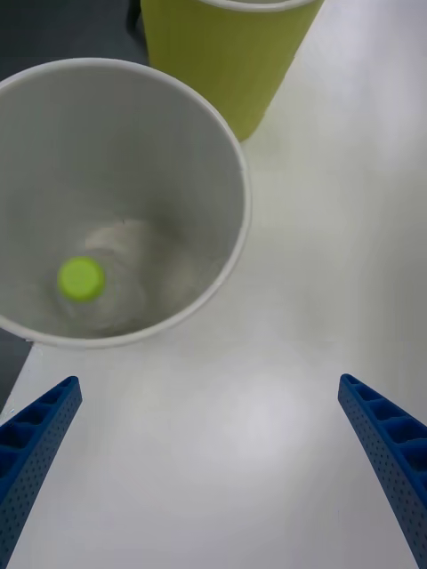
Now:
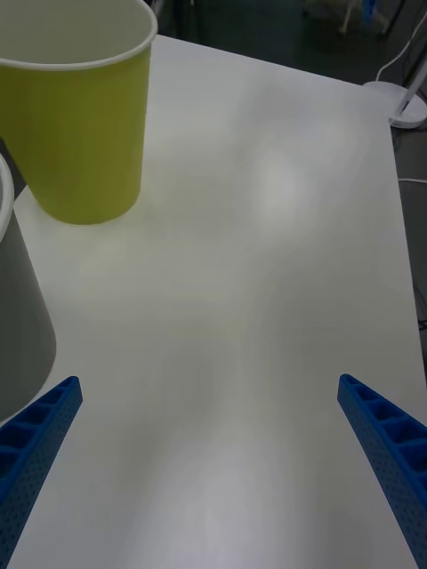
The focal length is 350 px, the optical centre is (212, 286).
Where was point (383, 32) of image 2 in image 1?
out of view
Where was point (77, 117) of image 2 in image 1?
[254, 56]
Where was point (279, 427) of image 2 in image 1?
[377, 361]
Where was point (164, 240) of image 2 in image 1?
[286, 174]
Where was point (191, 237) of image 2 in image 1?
[312, 173]
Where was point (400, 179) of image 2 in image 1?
out of view
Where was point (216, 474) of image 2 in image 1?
[324, 391]
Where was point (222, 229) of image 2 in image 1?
[343, 167]
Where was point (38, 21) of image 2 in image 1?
out of view
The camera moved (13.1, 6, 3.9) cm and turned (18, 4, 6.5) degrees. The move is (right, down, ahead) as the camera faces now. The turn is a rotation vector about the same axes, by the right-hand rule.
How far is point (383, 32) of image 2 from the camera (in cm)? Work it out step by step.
Match in image 1: out of view, so can't triangulate
Depth by eye ~ 313.5 cm
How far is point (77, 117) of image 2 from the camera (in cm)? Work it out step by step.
Match in image 1: (254, 56)
Lens distortion: small
Corrected for the turn = (254, 56) rotated by (-18, -4, -6.5) degrees = (208, 189)
Disparity in x = 208 - 77 = 131 px
Pixels from centre = 208 - 212 = -4 px
Depth = (focal length * move right - pixels from centre * move ahead) / disparity = (350 * 13.1 - (-4) * 3.9) / 131 = (4585 - (-15.6)) / 131 = 4600.6 / 131 = 35.1 cm
